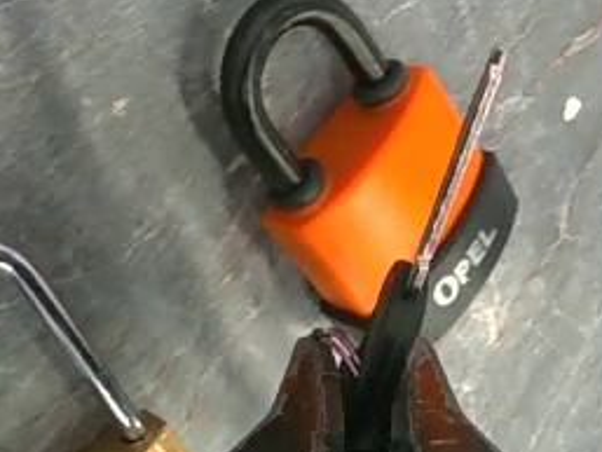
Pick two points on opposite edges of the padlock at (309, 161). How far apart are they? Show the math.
Physical size ≈ 3.7 cm
Endpoints: (263, 221), (388, 60)
Apparent size = √((388 − 263)² + (221 − 60)²) = 204 px
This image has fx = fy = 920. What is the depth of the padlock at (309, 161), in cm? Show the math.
Depth = focal length × physical size ÷ apparent size = 920 × 3.7 ÷ 204 = 16.7 cm
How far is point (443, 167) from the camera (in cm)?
17.2
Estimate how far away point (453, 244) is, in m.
0.176
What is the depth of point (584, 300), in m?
0.277
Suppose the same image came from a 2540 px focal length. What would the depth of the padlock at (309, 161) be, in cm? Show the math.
Depth = focal length × physical size ÷ apparent size = 2540 × 3.7 ÷ 204 = 46.1 cm
